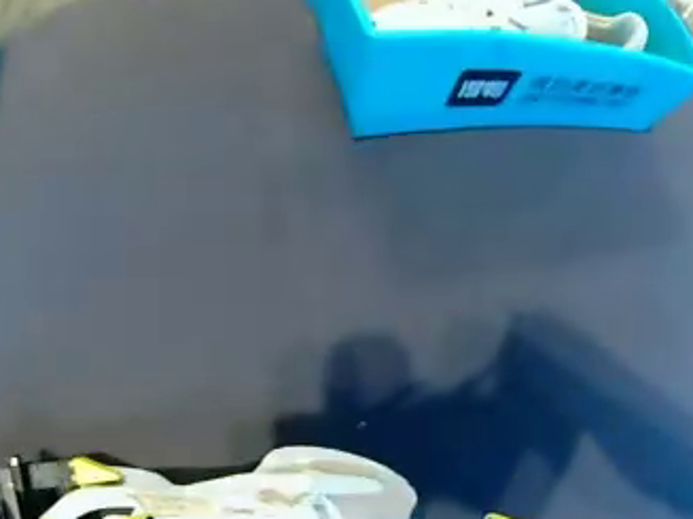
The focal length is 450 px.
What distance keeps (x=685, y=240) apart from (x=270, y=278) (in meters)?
0.468

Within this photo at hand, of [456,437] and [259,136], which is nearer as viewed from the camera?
[456,437]

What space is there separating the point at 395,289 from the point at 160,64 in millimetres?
339

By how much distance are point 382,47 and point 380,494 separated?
0.995 feet

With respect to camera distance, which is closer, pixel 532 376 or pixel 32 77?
pixel 532 376

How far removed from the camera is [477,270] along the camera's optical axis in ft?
1.251

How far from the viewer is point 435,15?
1.183 feet

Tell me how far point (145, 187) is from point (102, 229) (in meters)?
0.055

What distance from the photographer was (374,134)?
402 millimetres

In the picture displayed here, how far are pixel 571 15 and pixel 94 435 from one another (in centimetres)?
57.1

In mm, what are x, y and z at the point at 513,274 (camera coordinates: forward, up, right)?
(384, -8, 150)

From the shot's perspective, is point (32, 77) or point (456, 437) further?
point (32, 77)

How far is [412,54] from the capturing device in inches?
11.51

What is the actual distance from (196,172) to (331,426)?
0.253 m

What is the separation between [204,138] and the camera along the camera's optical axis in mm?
396

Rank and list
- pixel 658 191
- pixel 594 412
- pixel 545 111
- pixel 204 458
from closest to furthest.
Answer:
pixel 204 458, pixel 594 412, pixel 545 111, pixel 658 191

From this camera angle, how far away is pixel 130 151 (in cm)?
38.9

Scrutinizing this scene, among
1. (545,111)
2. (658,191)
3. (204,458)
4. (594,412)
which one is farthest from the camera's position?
(658,191)

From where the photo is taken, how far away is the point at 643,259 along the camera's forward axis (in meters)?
0.404

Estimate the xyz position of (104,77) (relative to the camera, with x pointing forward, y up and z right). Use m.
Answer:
(0.413, 0.216, -0.255)

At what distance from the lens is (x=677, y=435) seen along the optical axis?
358mm

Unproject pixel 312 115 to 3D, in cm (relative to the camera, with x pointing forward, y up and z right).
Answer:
(40.9, 13.8, -3.0)

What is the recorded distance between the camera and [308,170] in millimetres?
393
